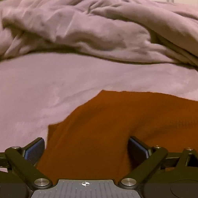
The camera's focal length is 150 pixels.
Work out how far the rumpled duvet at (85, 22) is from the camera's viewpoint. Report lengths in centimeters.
Approximately 36.7 centimeters.
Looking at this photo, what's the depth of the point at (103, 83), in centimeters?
Approximately 27.4 centimeters.
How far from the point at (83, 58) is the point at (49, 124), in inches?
Approximately 9.1 inches.
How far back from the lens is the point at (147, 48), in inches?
Approximately 13.4 inches.
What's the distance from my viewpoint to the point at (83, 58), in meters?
Approximately 0.365 meters.
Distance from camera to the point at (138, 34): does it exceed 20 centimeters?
Yes.
